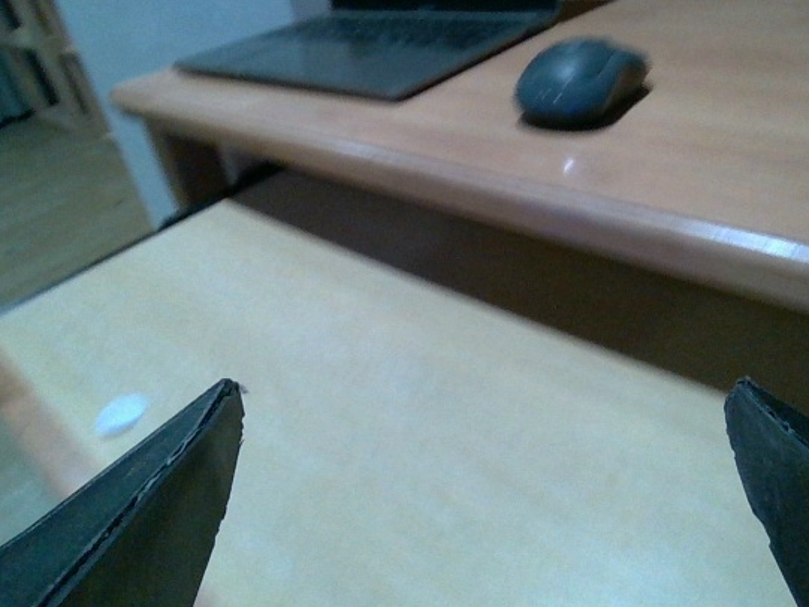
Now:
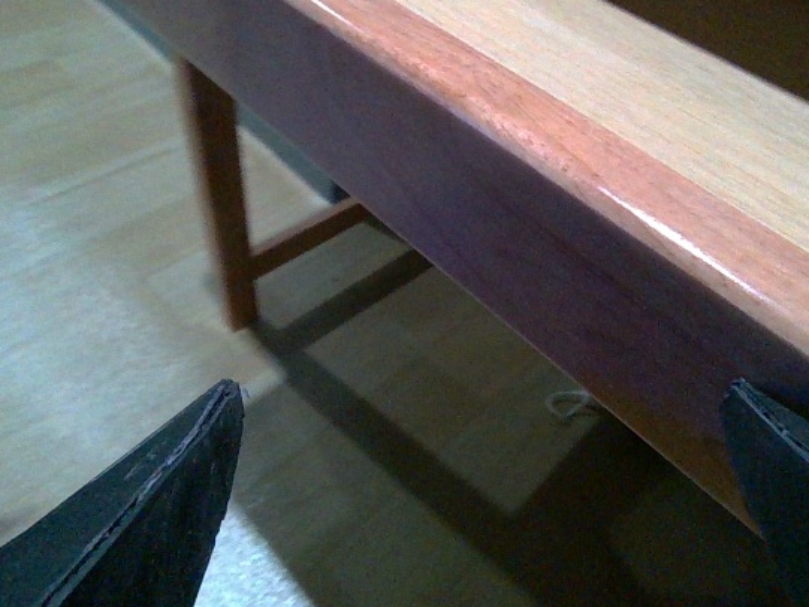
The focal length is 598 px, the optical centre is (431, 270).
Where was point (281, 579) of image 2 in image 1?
out of view
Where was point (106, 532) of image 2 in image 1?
on the gripper
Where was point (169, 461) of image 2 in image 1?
on the gripper
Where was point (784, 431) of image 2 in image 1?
on the gripper
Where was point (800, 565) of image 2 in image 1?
on the gripper
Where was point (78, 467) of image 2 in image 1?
out of view
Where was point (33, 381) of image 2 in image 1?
out of view
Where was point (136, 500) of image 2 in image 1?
on the gripper
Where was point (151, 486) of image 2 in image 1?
on the gripper
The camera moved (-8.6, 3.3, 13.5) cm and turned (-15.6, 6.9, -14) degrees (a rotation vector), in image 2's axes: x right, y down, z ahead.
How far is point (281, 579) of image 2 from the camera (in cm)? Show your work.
Match in image 1: out of view, so can't triangulate
Depth by eye ≈ 69.9 cm
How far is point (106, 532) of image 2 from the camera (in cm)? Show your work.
Match in image 1: it moves with the camera, so can't triangulate
Depth by eye ≈ 6.5 cm
